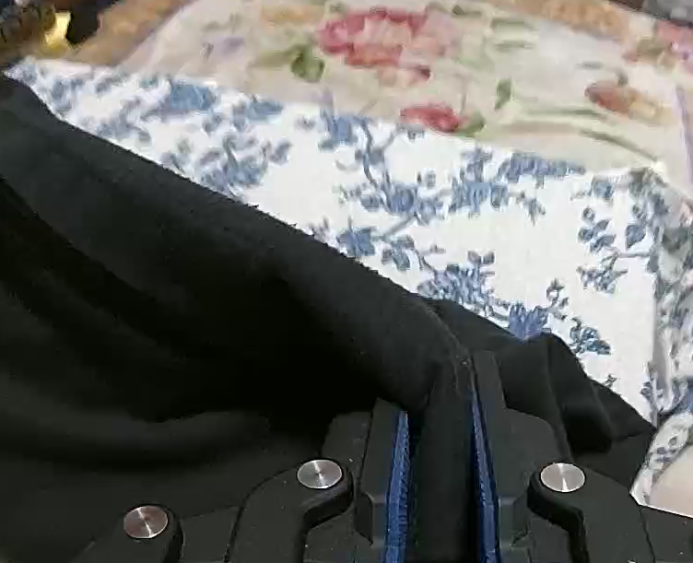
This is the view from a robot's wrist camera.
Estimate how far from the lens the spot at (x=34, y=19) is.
The spot at (x=34, y=19) sits 40 cm from the camera.
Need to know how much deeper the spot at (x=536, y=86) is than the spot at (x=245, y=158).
The front-to-back separation from the spot at (x=245, y=158) back to the spot at (x=536, y=86) is 57 cm.
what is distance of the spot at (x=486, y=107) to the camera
Relative to the camera, the spot at (x=486, y=107) sits at a depth of 82 cm.
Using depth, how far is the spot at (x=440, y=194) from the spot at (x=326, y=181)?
Taking depth into account, the spot at (x=440, y=194) and the spot at (x=326, y=181) are 6 cm apart.
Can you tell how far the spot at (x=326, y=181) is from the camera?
The spot at (x=326, y=181) sits 28 cm from the camera.
